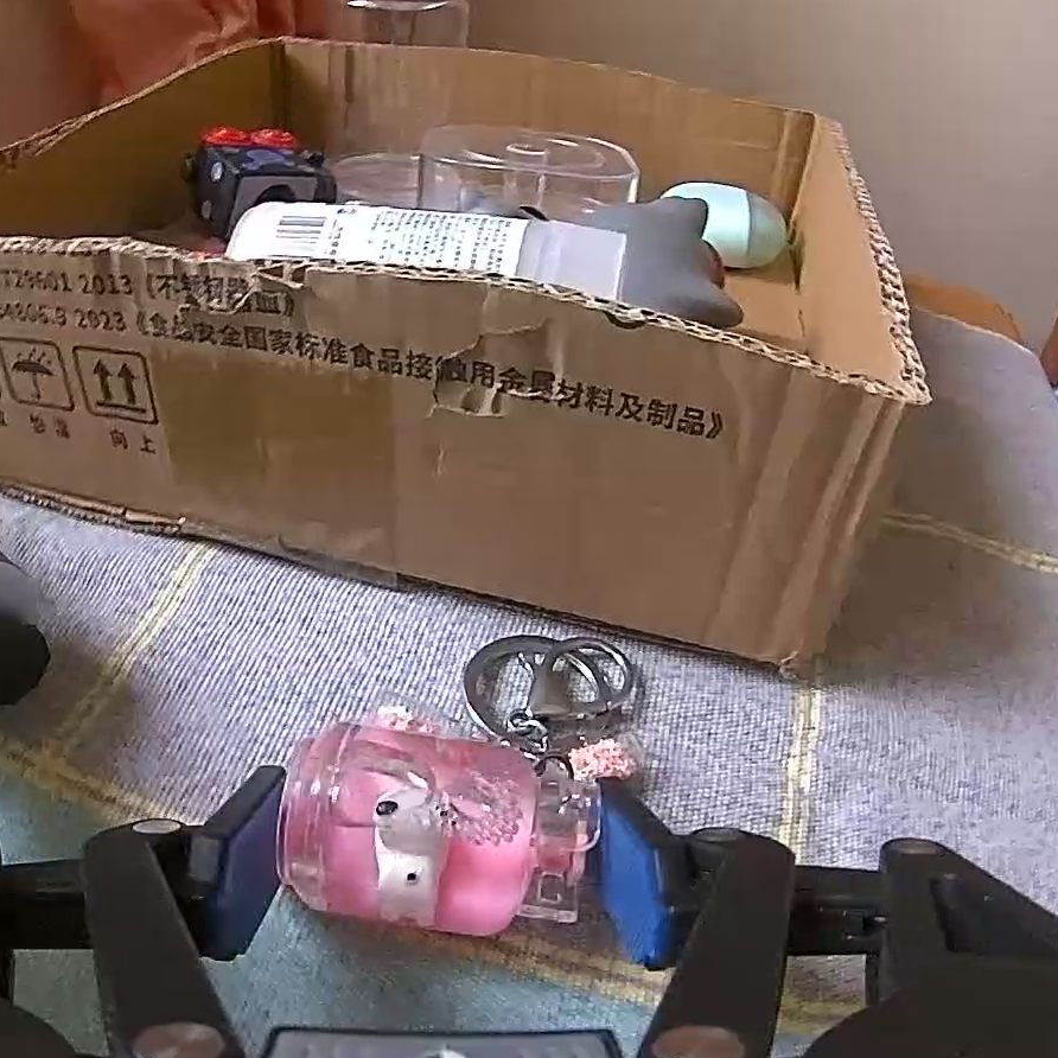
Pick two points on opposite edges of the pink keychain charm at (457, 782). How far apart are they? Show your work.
True span ≈ 4.5 cm
Endpoints: (289, 774), (597, 790)
Span in pixels = √((597 - 289)² + (790 - 774)²) = 308 px
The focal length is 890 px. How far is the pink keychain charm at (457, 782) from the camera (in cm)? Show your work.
Distance from the camera = focal length · true span / span in pixels = 890 · 4.5 / 308 = 13.0 cm
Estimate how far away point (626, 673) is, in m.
0.191
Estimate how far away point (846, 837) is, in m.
0.164
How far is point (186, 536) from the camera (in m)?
0.216
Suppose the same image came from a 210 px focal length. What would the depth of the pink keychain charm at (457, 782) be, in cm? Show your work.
Distance from the camera = focal length · true span / span in pixels = 210 · 4.5 / 308 = 3.1 cm
